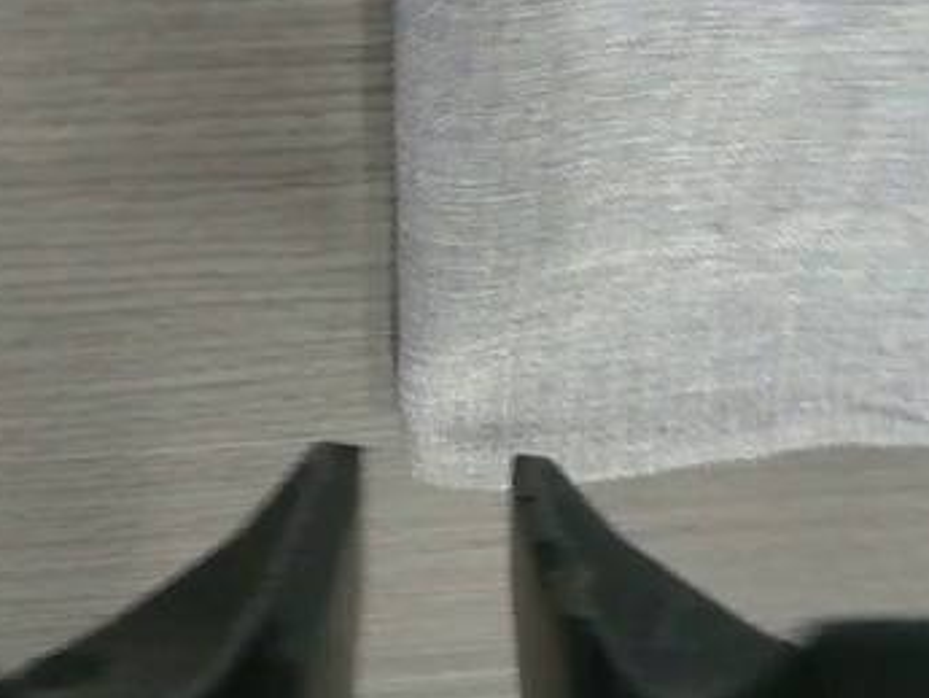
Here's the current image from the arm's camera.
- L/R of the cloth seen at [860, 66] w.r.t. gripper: right
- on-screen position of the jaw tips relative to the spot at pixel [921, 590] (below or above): above
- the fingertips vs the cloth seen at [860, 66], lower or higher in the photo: lower
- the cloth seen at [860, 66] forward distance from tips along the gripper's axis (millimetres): 55
